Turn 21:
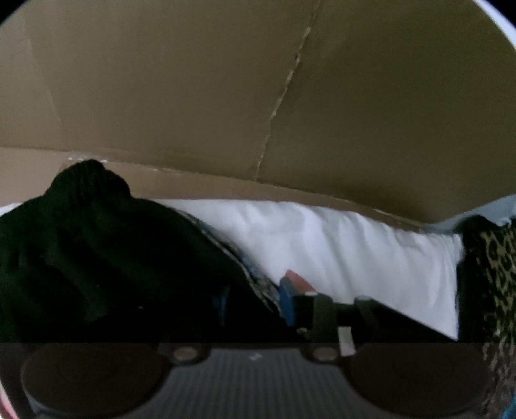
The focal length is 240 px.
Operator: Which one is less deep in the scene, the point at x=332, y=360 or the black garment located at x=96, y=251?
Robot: point at x=332, y=360
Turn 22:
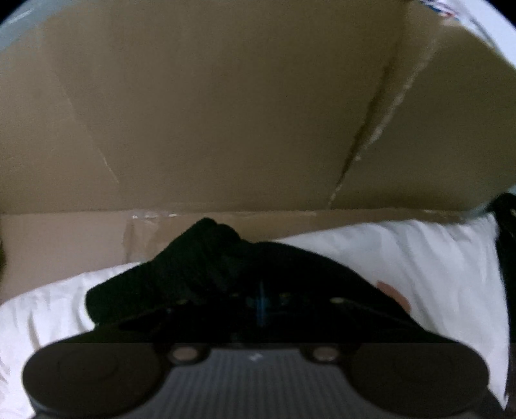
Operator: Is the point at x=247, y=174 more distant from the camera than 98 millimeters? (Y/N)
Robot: Y
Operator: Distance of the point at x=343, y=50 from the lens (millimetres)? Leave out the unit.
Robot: 97
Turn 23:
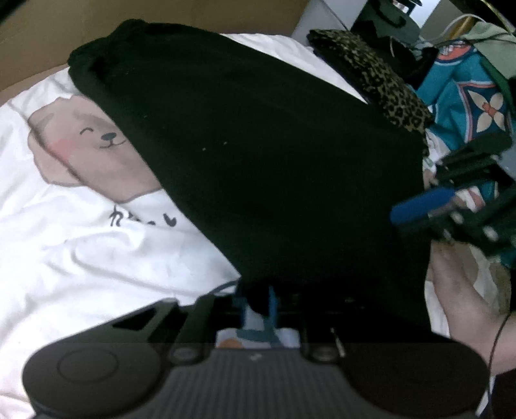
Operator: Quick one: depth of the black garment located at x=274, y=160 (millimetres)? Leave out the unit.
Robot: 232
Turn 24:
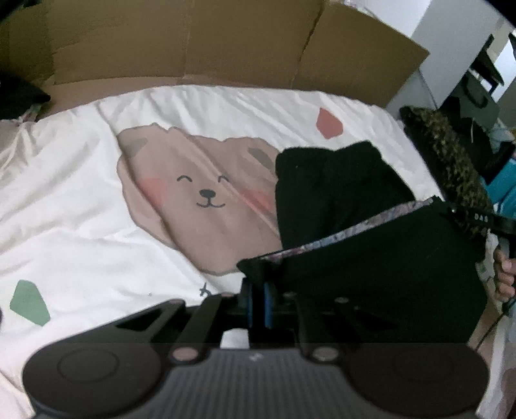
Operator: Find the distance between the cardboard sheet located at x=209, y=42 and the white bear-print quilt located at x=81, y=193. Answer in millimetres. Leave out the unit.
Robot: 326
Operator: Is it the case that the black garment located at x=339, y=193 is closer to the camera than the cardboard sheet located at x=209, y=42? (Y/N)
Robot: Y
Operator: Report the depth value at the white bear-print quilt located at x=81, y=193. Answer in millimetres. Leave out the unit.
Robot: 186
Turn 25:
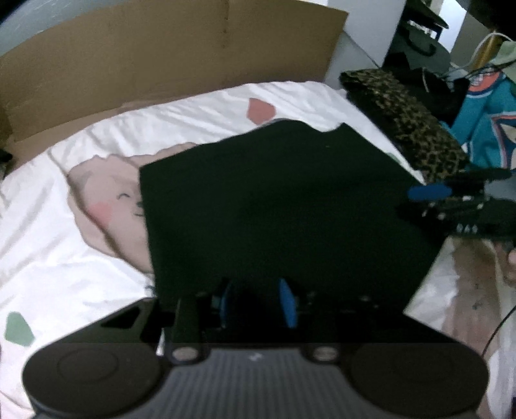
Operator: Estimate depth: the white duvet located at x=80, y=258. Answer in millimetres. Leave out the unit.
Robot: 185
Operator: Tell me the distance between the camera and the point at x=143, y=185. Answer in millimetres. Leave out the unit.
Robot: 225
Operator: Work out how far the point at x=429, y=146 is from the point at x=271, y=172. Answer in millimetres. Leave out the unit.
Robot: 316
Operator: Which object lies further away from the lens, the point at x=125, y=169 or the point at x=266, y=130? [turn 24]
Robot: point at x=266, y=130
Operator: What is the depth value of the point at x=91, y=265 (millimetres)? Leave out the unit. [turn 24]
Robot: 162
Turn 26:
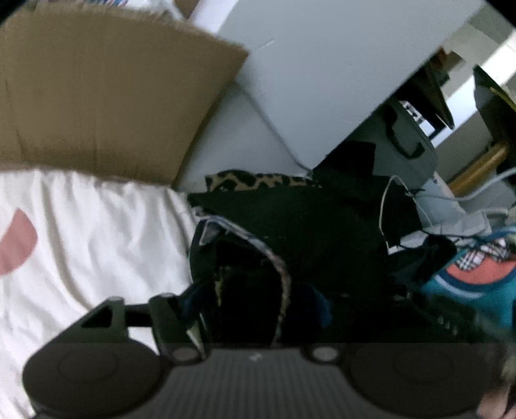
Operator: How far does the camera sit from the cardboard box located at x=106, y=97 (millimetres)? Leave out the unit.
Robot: 175
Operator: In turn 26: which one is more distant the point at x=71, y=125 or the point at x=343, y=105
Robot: point at x=343, y=105
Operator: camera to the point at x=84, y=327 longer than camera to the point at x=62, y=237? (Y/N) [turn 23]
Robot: N
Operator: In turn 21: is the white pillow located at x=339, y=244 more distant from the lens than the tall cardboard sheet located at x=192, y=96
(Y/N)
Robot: Y
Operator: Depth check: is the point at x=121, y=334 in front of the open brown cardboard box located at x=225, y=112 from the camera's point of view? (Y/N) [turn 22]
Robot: Y
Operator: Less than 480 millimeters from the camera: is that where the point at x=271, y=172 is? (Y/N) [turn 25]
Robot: Y
